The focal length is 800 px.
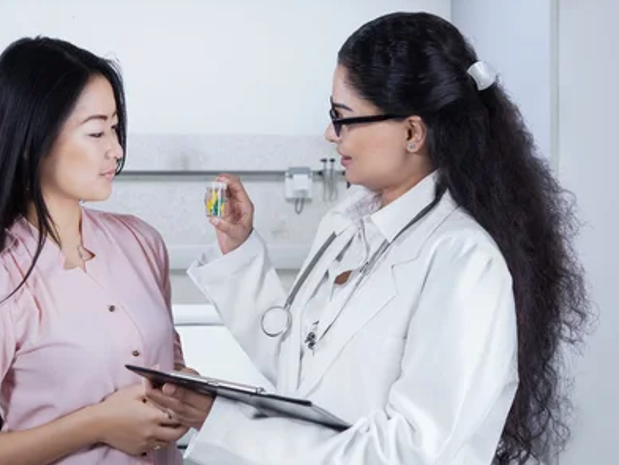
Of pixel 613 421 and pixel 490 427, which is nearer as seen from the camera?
pixel 490 427

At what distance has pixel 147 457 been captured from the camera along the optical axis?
1437 mm

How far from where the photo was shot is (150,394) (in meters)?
1.29

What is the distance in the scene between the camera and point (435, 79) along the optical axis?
4.54 ft

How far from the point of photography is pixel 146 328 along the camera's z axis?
146 centimetres

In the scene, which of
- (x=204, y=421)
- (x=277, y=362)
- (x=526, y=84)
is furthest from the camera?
(x=526, y=84)

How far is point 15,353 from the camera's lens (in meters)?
1.35

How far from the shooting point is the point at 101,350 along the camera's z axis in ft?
4.55

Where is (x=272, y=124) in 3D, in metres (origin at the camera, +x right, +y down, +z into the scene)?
(-0.24, -0.69, 5.11)

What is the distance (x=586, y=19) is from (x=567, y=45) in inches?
4.3

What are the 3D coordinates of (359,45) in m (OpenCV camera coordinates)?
(0.09, -0.33, 1.42)

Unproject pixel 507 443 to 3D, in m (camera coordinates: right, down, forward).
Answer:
(0.39, 0.41, 1.56)

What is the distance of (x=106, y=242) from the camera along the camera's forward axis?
1529 mm

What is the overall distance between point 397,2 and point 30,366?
4.25 metres

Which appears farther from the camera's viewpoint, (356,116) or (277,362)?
(277,362)

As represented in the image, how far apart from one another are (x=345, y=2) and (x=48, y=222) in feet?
13.1

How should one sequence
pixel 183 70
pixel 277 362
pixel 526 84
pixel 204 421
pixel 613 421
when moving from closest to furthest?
pixel 204 421 → pixel 277 362 → pixel 613 421 → pixel 526 84 → pixel 183 70

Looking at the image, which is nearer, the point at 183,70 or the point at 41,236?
the point at 41,236

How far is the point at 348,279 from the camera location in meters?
1.53

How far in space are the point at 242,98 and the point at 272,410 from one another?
157 inches

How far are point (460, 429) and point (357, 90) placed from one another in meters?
0.61

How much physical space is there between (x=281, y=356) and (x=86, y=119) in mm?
566

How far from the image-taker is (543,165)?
1.50 m
